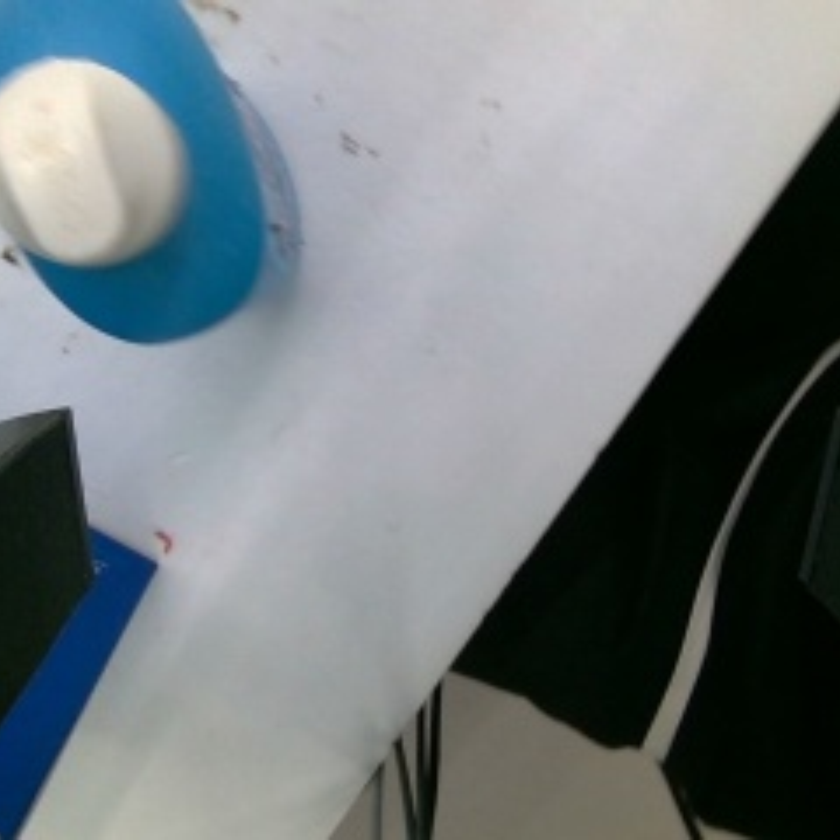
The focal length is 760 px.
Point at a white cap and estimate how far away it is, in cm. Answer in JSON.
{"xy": [82, 159], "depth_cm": 11.4}
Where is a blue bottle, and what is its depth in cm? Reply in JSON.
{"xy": [134, 180], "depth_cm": 11.8}
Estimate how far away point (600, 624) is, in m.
0.46
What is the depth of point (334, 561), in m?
0.35
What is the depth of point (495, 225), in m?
0.31
